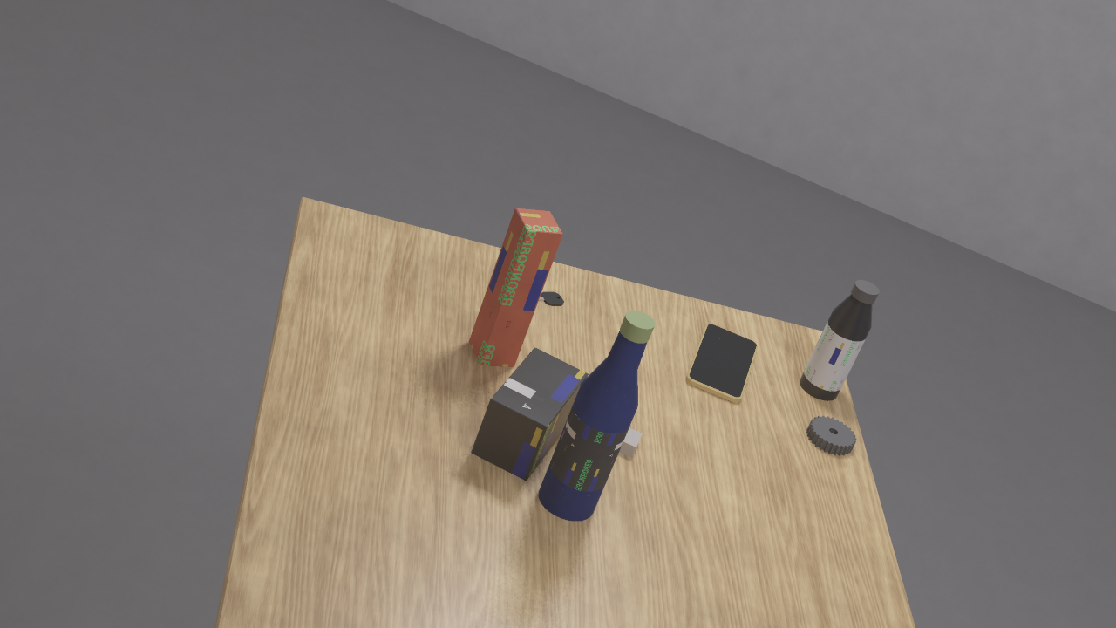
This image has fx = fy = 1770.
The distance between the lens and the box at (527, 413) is 1.78 meters.
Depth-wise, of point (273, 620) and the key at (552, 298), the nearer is point (273, 620).
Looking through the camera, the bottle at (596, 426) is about 1.71 meters away.
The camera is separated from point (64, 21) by 4.15 meters.
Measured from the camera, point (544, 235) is 1.87 meters away.
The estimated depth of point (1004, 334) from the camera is 4.32 meters.
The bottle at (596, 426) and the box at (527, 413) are 0.09 meters apart.
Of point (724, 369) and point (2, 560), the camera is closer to point (724, 369).
